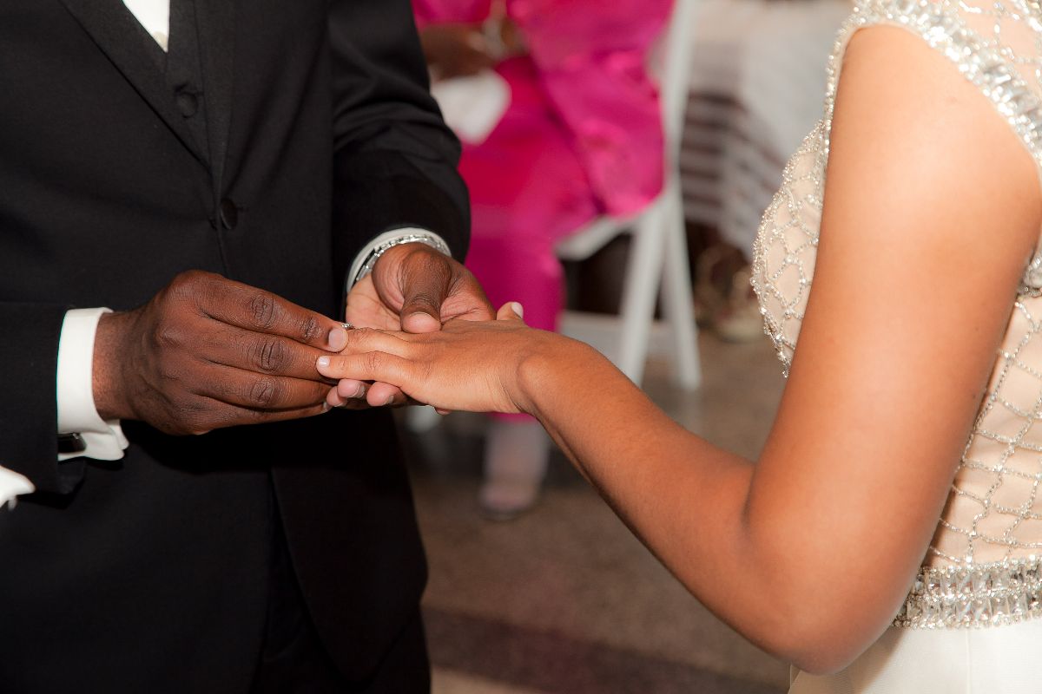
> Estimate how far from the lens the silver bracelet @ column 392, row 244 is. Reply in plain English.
The range from the camera to the silver bracelet @ column 392, row 244 is 114.6cm.
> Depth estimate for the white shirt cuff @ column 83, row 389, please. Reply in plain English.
From the viewpoint of this photo, the white shirt cuff @ column 83, row 389 is 98.6cm away.
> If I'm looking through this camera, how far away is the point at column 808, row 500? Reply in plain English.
The estimated depth of the point at column 808, row 500 from the camera is 81.2cm.
